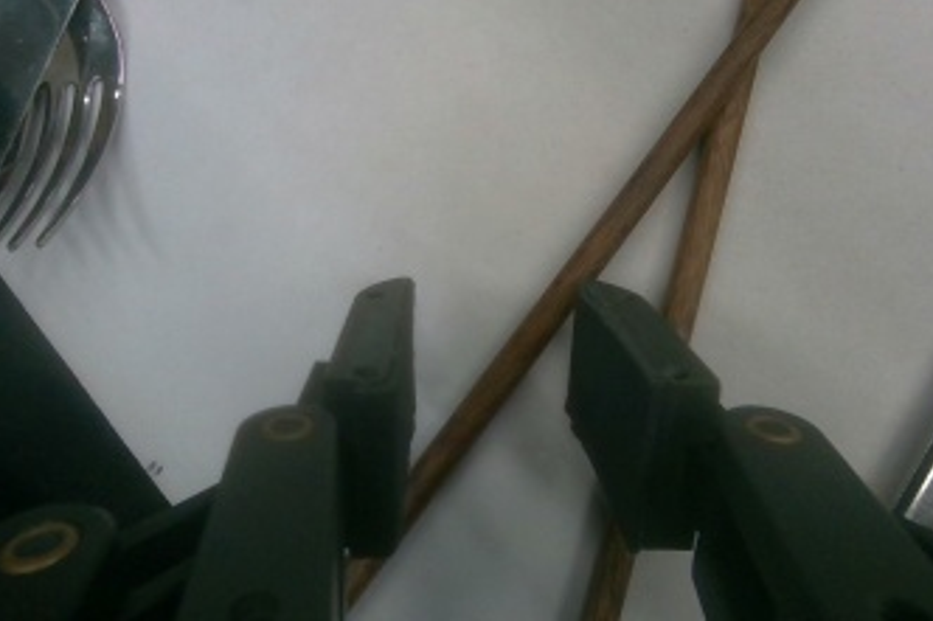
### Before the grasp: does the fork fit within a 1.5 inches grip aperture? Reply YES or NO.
YES

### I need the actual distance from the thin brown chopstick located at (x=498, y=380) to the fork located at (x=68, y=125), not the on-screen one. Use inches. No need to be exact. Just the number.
4

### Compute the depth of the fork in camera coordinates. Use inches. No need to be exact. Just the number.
5

